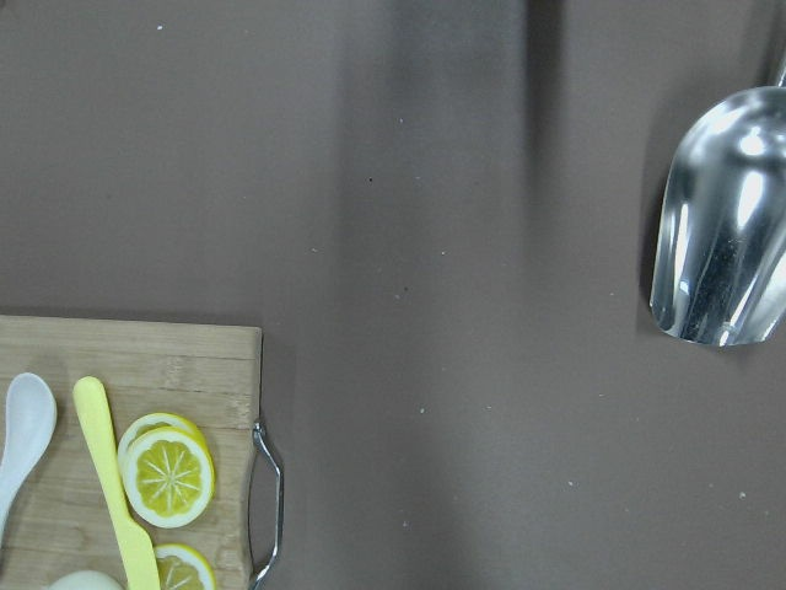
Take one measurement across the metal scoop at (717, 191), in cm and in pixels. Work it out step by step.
Real size ≈ 14.0 cm
Endpoints: (717, 105), (717, 346)
Size in the image = 346 − 105 = 241 px
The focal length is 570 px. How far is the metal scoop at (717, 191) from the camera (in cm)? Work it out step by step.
Depth = focal length × real size / size in the image = 570 × 14.0 / 241 = 33.1 cm
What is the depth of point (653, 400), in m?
0.355
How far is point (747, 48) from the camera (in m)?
0.355
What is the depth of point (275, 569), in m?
0.377
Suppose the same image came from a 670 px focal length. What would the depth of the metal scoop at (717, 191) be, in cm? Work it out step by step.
Depth = focal length × real size / size in the image = 670 × 14.0 / 241 = 38.9 cm
